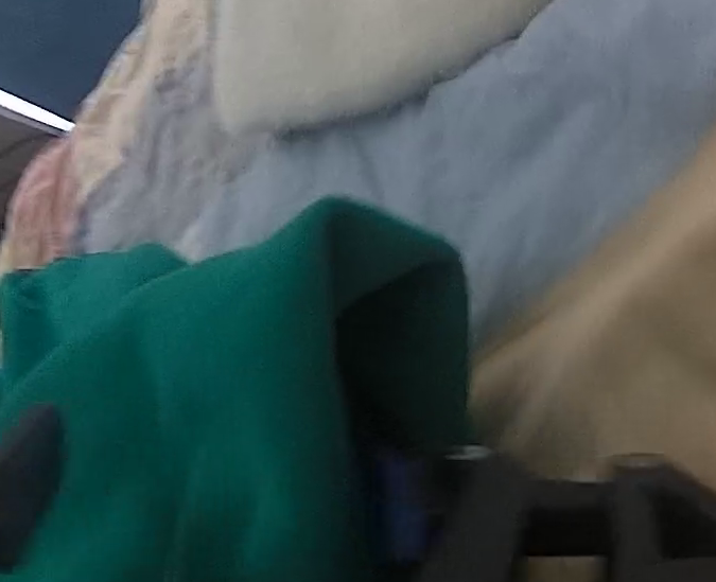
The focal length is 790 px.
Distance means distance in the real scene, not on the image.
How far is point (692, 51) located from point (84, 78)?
1286 millimetres

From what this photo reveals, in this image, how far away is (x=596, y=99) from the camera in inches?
6.78

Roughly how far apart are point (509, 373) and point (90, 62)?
4.130 feet

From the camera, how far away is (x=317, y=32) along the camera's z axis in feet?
0.872

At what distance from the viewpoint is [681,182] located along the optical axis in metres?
0.146

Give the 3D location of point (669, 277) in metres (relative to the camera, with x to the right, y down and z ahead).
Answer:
(0.058, -0.002, 0.139)

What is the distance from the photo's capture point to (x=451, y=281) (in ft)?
0.442

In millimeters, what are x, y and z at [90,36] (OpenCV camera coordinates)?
(-442, -432, 1226)

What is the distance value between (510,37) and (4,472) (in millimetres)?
166

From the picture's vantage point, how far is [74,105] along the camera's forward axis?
130.2cm

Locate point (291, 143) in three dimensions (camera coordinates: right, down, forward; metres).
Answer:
(-0.025, -0.056, 0.294)

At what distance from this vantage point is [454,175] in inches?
8.33

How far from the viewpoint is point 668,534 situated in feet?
0.296

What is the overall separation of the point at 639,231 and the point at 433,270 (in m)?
0.049

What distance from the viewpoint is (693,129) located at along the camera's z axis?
0.479 ft

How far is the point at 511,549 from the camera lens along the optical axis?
80 mm

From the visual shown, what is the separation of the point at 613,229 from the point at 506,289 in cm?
3.2
